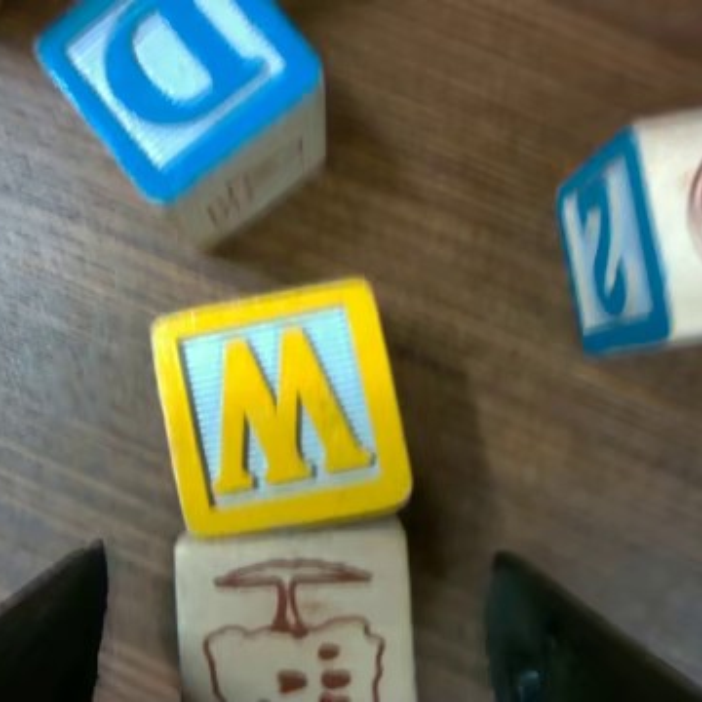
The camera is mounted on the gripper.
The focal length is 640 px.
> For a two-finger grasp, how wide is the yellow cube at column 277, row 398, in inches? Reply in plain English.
The width across the yellow cube at column 277, row 398 works out to 1.1 inches.
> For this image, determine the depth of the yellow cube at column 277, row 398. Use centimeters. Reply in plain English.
The range from the camera to the yellow cube at column 277, row 398 is 8.0 centimeters.
